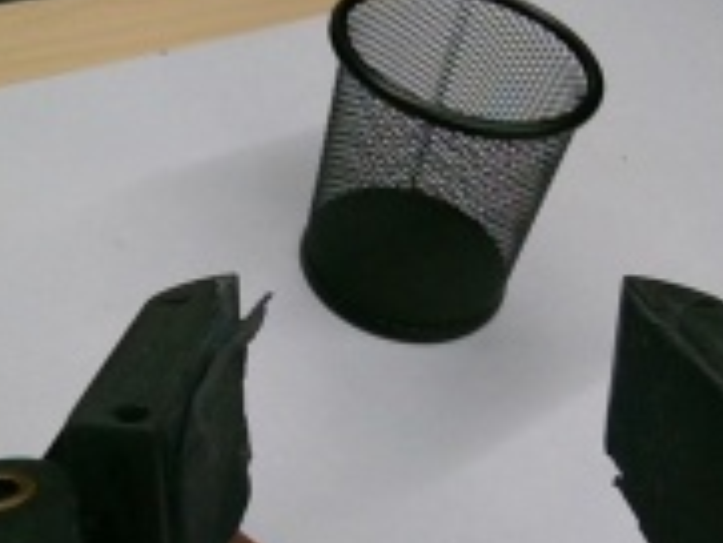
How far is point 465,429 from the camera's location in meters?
0.298

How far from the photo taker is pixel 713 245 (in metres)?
0.401

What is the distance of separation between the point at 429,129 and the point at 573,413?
0.121m

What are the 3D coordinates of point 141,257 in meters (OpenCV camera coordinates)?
(-0.082, -0.005, 0.328)

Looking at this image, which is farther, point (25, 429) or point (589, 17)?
point (589, 17)

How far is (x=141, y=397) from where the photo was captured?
0.081m

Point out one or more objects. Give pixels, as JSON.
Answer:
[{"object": "mesh cup", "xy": [449, 149]}]

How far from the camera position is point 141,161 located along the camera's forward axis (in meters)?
0.368

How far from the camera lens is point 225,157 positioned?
38.0 centimetres

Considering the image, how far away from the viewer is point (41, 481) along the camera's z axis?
7.3 centimetres

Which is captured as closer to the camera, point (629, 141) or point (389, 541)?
point (389, 541)

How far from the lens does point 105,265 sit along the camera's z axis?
0.323 metres

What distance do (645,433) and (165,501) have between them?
5.6 centimetres

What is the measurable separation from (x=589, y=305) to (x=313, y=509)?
0.154 m

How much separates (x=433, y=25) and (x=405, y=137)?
7.3 centimetres

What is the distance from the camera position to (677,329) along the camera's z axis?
0.313 ft

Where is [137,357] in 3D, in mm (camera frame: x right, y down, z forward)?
(-23, 9, 90)

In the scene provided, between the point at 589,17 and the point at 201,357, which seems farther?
the point at 589,17
